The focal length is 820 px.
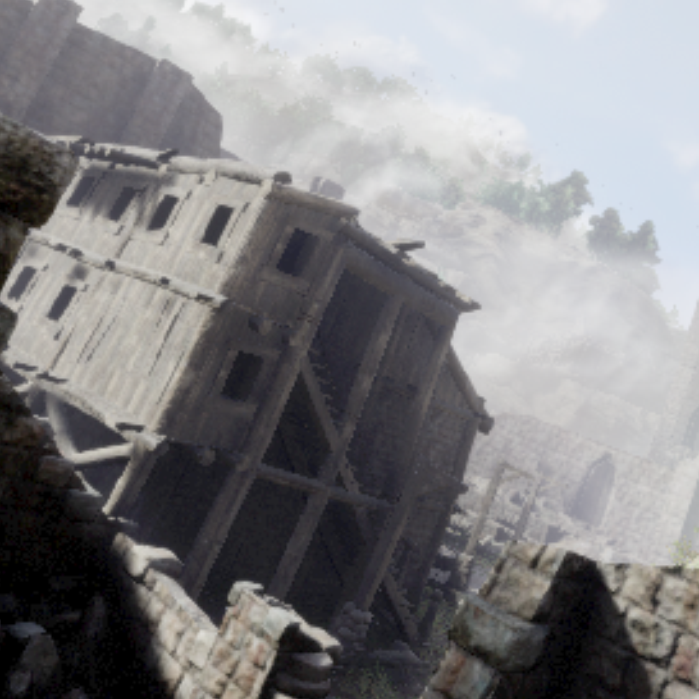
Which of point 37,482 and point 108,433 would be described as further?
point 108,433

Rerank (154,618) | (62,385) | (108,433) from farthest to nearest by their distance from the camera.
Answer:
(108,433), (62,385), (154,618)

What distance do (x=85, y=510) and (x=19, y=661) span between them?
2795 mm

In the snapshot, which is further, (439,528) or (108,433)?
(439,528)

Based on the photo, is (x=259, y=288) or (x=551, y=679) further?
(x=259, y=288)

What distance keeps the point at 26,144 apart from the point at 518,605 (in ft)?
23.5

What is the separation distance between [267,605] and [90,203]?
13.5 meters

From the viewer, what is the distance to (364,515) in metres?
21.5

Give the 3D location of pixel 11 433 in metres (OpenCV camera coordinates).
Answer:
(-5.23, 1.17, 15.09)

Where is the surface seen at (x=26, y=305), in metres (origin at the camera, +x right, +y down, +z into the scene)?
(-7.82, -1.34, 22.79)

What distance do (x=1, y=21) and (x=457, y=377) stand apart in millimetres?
19111

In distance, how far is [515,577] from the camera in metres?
9.75

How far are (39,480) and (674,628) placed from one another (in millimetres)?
10681

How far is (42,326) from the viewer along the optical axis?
852 inches

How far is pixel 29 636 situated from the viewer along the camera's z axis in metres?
14.3

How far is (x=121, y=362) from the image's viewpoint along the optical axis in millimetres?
18960

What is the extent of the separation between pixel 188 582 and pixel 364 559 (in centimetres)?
491

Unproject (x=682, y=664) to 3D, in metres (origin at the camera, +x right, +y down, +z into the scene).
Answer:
(3.70, 3.41, 9.19)

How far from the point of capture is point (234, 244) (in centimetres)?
1785

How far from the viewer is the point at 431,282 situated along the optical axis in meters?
20.8

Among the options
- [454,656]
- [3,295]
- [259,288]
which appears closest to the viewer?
[454,656]

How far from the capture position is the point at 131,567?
53.0ft

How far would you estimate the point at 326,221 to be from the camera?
1880cm
